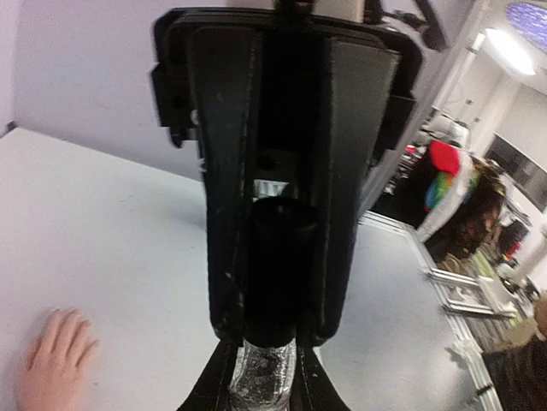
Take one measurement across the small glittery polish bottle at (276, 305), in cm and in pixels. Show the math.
True size ~ 1.3 cm
Edges: (245, 302), (302, 309)
Size in pixels = sqrt((302 - 245)**2 + (309 - 302)**2) = 57 px
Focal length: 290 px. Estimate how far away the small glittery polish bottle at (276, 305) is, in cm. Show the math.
Distance = focal length * true size / size in pixels = 290 * 1.3 / 57 = 6.6 cm
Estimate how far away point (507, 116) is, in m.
3.809
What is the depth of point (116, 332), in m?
0.341
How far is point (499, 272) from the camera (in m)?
0.731
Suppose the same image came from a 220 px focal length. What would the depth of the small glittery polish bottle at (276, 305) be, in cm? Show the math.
Distance = focal length * true size / size in pixels = 220 * 1.3 / 57 = 5.0 cm
